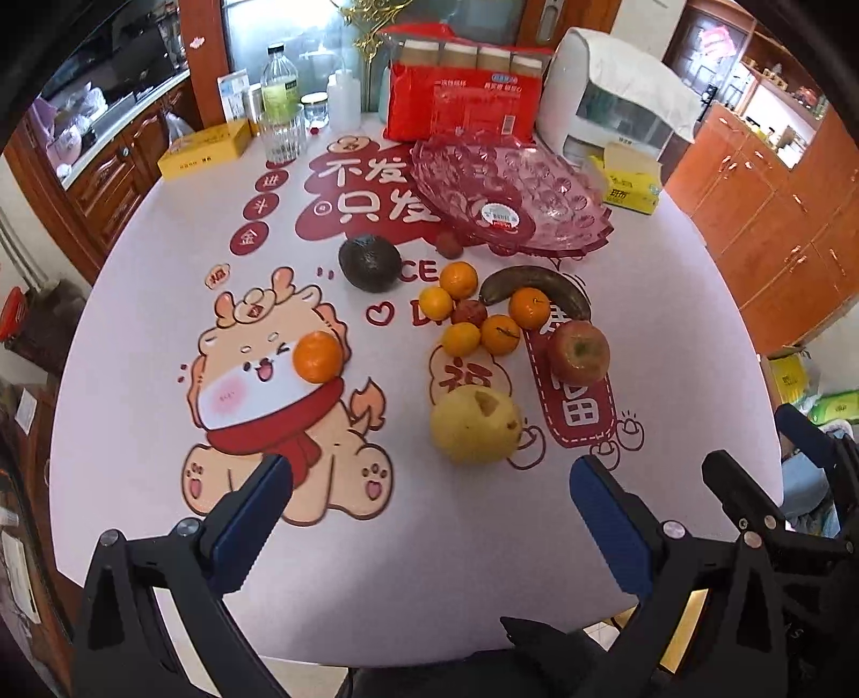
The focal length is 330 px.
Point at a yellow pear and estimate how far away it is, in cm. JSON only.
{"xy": [475, 425], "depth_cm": 23.4}
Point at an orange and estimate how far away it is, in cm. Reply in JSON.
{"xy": [317, 357], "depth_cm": 27.0}
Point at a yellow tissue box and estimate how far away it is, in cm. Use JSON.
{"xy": [219, 144], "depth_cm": 40.6}
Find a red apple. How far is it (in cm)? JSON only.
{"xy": [580, 355], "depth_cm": 28.1}
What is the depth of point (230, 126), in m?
0.427
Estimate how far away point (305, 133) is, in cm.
44.7
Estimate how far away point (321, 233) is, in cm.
37.4
